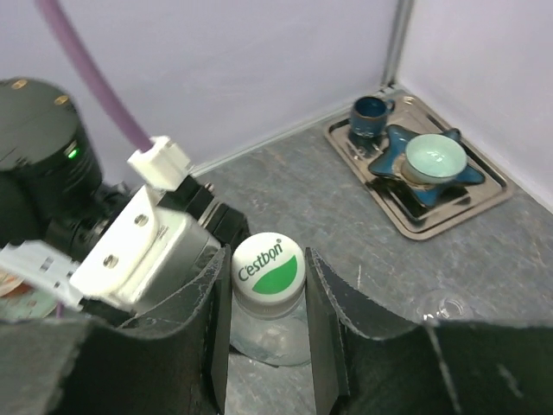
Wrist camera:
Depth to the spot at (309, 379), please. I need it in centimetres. The spot at (309, 379) sits about 50.6 centimetres away.
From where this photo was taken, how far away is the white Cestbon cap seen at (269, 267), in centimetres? Estimated at 13.5 centimetres.
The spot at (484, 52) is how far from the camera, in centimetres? That's 64.0 centimetres.
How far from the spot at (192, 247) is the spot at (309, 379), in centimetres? About 45.0 centimetres apart.
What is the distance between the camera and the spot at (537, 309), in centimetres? 53.4 centimetres or so.
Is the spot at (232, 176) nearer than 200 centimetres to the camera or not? yes
